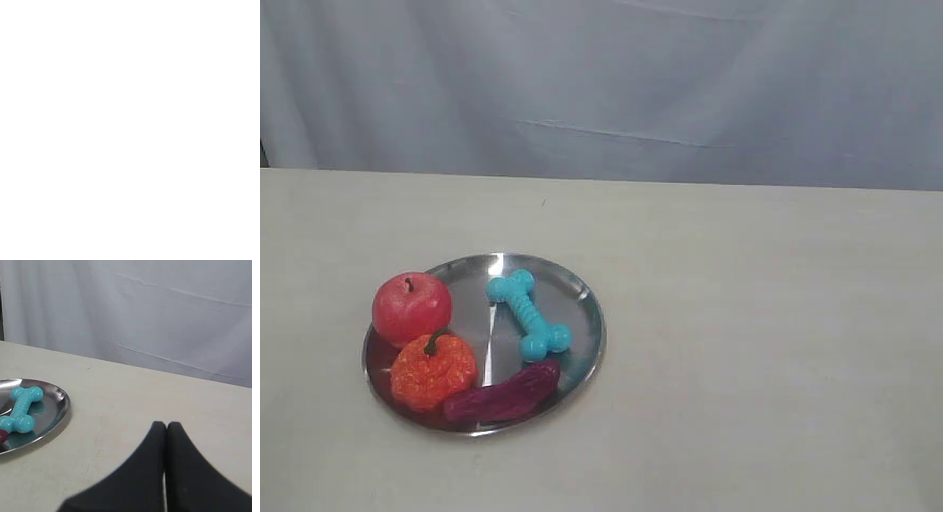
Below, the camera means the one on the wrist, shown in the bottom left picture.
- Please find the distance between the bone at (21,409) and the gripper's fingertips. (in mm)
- 427 millimetres
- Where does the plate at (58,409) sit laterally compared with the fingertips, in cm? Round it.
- left: 19 centimetres
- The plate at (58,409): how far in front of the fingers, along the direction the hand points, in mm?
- 351 millimetres
